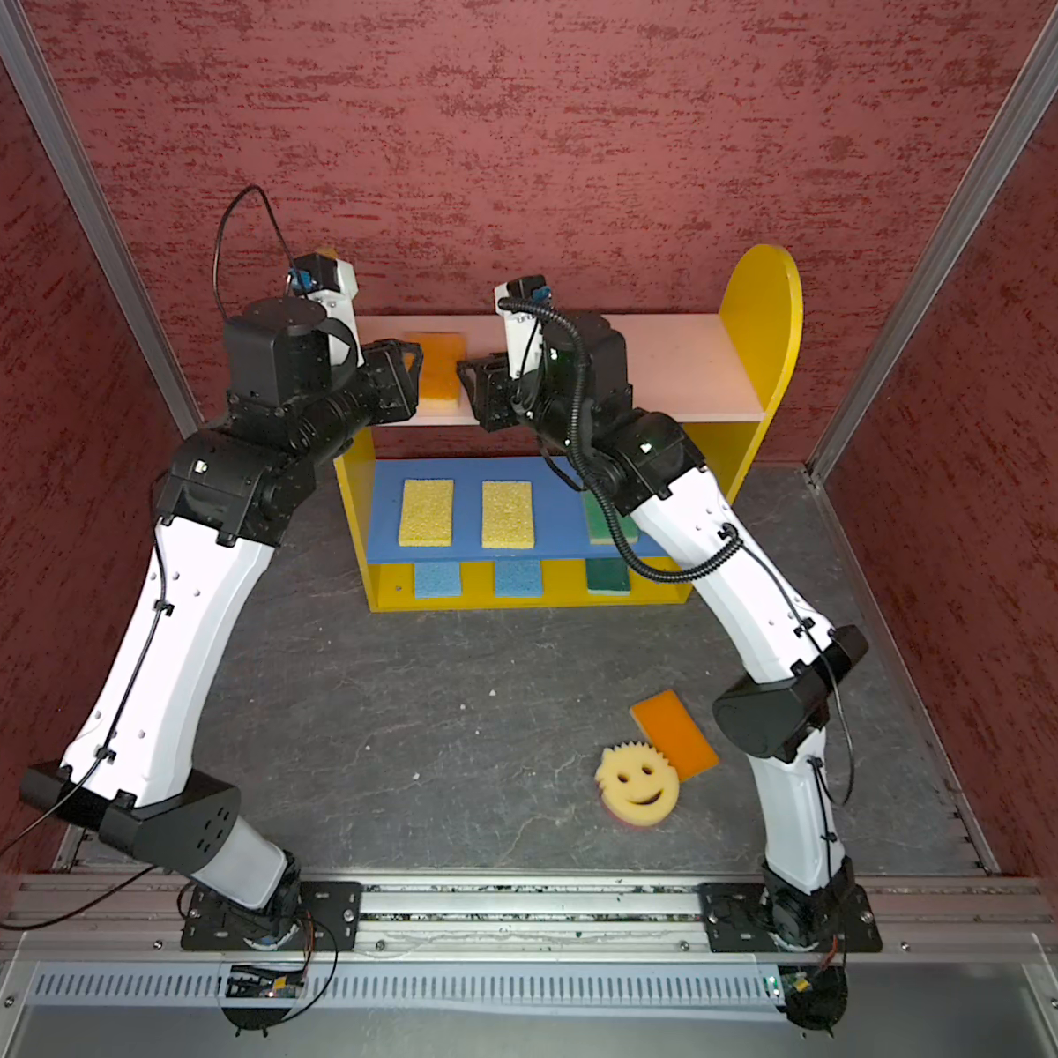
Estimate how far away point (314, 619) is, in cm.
101.9
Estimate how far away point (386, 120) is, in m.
0.80
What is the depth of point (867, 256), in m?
0.96
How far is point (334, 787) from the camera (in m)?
0.85
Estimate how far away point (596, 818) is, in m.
0.83
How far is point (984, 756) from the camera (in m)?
0.86
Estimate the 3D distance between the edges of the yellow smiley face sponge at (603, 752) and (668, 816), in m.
0.11
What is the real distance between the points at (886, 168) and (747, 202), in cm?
18.1
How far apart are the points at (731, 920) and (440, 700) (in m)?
0.45
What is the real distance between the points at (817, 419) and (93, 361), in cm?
121.6
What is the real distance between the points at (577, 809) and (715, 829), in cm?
17.7
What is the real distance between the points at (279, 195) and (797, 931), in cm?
108.6
